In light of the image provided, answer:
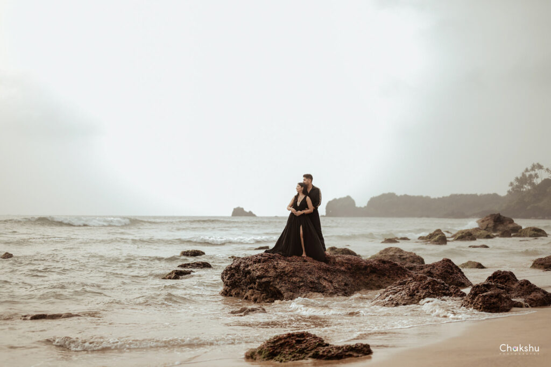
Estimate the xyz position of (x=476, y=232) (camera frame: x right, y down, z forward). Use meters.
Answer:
(14.31, 3.50, 28.73)

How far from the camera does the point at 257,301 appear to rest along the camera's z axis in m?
8.30

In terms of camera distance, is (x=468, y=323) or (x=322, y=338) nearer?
(x=322, y=338)

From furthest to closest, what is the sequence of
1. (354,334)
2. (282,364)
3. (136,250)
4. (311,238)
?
(136,250) > (311,238) > (354,334) > (282,364)

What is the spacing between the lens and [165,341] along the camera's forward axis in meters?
5.24

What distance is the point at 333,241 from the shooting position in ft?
96.8

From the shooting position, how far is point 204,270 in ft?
42.7

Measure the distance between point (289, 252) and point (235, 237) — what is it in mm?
22360

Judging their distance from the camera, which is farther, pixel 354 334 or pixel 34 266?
pixel 34 266

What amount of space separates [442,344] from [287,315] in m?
2.97

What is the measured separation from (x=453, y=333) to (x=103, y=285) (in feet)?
26.7

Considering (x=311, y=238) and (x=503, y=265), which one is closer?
(x=311, y=238)

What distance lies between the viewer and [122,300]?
8.34 metres

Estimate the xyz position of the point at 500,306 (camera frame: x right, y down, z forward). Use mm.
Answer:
(3500, 1924, 6289)

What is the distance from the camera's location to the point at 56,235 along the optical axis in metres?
24.2

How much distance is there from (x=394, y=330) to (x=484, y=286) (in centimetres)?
250

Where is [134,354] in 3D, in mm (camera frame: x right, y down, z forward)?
(-1676, 2033, 4789)

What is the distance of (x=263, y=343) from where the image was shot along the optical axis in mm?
4359

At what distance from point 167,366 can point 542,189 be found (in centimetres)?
9262

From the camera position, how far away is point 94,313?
7.06 meters

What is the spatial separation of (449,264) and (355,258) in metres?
2.22

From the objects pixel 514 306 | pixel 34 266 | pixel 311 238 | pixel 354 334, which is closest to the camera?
pixel 354 334

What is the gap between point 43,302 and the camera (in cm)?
792
